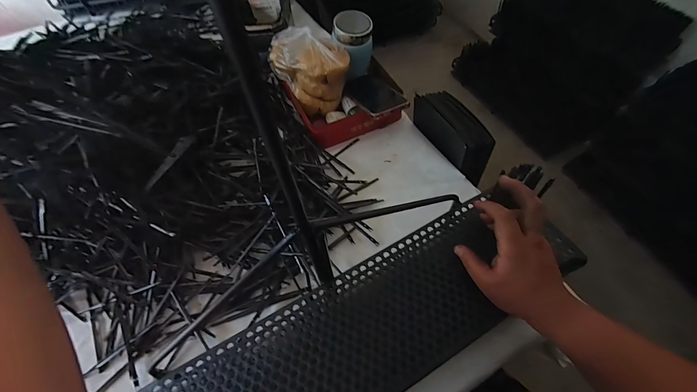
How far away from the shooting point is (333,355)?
342 millimetres

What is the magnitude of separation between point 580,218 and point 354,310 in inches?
39.23

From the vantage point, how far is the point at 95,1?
85.3 cm

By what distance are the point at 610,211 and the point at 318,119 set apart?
1.038 m

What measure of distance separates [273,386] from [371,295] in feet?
0.470

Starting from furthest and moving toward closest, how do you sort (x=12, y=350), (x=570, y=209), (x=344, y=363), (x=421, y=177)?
(x=570, y=209) > (x=421, y=177) > (x=344, y=363) > (x=12, y=350)

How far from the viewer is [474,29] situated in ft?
4.711

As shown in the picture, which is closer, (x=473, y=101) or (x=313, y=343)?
(x=313, y=343)

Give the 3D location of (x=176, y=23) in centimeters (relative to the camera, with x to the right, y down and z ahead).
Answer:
(-46.6, -46.6, 83.8)

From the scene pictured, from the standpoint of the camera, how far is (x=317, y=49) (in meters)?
0.560

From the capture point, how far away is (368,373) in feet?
1.096

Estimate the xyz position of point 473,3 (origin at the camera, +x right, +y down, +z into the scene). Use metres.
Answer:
(0.562, -0.868, 1.397)

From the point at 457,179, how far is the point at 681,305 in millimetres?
865

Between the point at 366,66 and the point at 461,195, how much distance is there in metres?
0.331

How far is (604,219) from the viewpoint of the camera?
1.057 meters

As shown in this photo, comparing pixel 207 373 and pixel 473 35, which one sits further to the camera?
pixel 473 35

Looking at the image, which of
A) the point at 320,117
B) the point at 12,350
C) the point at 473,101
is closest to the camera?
the point at 12,350

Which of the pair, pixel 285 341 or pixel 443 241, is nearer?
pixel 285 341

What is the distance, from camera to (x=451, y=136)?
0.521m

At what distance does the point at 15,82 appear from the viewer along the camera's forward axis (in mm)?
275

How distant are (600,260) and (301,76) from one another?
1.091 meters

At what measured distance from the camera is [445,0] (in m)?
1.568

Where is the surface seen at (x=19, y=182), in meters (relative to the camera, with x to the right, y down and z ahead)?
(-0.481, -0.020, 0.454)
